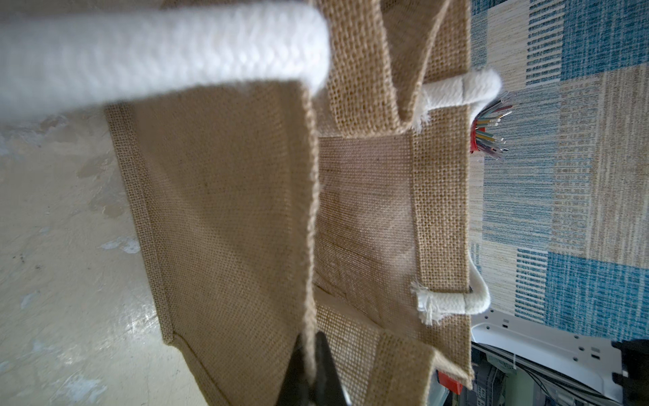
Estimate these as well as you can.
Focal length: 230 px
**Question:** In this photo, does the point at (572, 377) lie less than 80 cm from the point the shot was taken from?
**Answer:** yes

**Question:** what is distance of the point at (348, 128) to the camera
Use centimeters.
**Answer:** 7.6

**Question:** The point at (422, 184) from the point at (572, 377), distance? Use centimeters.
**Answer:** 49.6

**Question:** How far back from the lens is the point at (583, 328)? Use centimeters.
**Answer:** 58.4

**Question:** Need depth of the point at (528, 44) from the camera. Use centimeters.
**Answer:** 57.8

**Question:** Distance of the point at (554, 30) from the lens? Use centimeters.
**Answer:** 54.4

